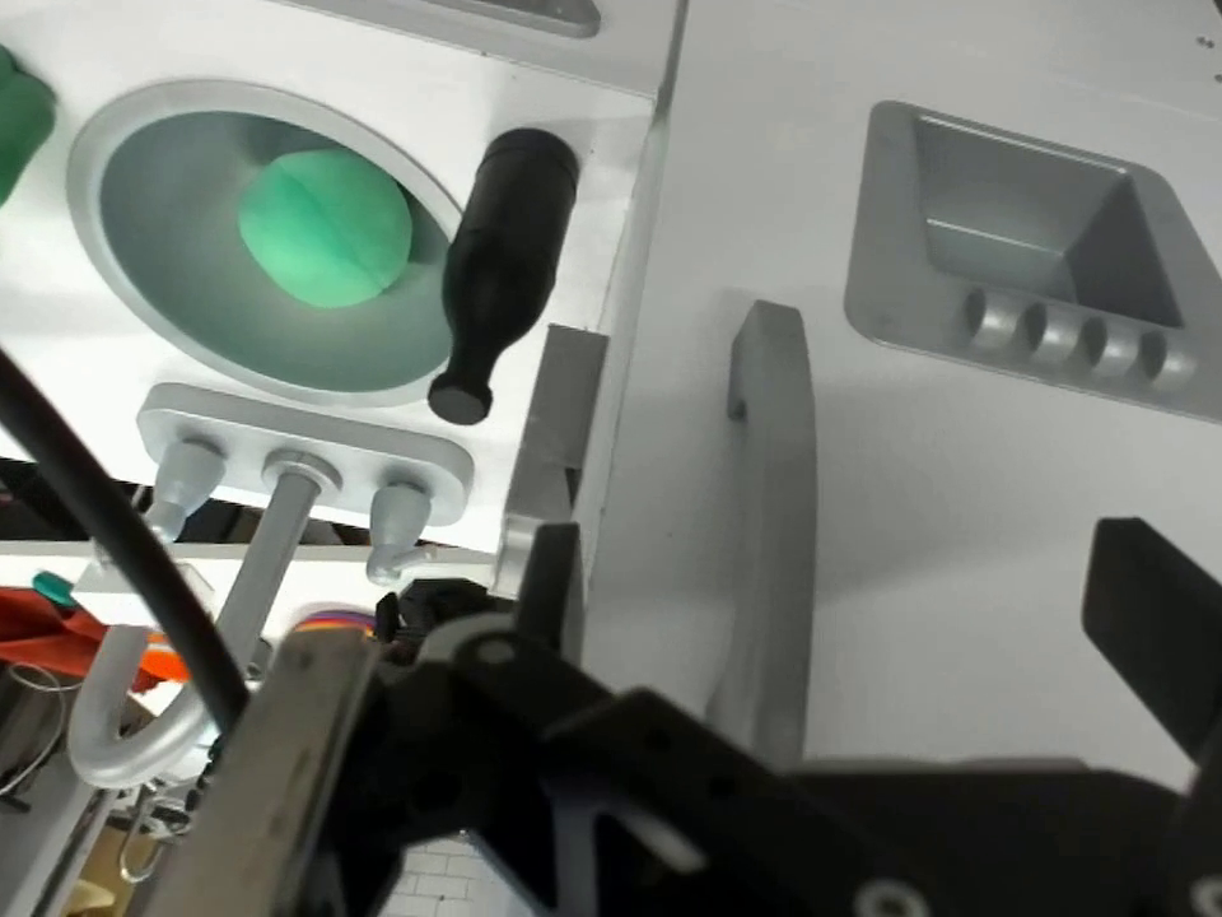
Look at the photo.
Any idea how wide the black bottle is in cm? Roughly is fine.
3 centimeters
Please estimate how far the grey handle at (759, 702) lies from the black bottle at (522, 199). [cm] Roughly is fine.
19 centimeters
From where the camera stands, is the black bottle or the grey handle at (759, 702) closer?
the grey handle
